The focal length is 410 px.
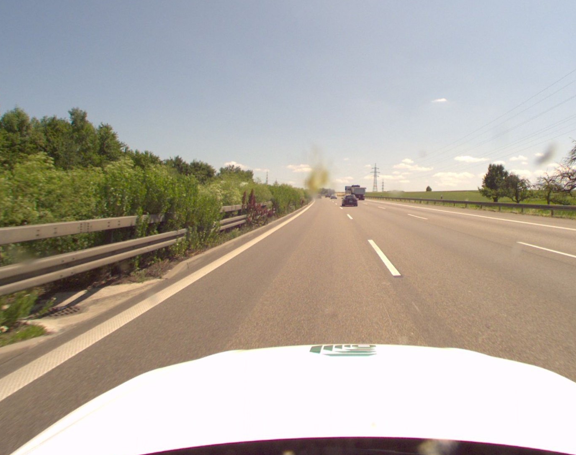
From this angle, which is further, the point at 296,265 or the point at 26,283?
the point at 296,265

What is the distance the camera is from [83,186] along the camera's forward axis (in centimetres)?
829

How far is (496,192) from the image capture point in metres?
63.2

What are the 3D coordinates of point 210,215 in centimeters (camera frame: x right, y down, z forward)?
(-204, -35, 1159)

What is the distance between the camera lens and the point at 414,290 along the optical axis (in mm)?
6148

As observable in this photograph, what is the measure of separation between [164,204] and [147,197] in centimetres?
46

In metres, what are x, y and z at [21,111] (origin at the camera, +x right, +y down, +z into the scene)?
(-25.86, -11.46, 42.73)

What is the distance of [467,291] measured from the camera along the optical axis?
237 inches

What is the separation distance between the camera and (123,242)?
24.7 ft

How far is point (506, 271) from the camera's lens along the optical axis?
23.9 feet

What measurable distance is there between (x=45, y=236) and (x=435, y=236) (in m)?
11.3

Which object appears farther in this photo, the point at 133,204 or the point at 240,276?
the point at 133,204

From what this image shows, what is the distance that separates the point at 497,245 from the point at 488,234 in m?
3.06

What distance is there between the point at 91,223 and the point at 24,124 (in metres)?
43.3

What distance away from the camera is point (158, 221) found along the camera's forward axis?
30.6 feet

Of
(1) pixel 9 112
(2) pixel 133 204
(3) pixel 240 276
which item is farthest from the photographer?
(1) pixel 9 112

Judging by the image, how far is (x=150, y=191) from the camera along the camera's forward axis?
8855 millimetres

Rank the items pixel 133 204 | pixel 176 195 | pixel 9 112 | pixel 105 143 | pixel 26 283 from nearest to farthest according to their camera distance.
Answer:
pixel 26 283, pixel 133 204, pixel 176 195, pixel 9 112, pixel 105 143

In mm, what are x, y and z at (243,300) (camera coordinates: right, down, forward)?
(-596, 1032, 6148)

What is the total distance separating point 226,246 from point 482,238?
26.3ft

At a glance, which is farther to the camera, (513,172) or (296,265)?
(513,172)

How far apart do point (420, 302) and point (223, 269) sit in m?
4.52

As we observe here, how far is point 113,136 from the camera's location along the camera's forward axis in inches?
2441
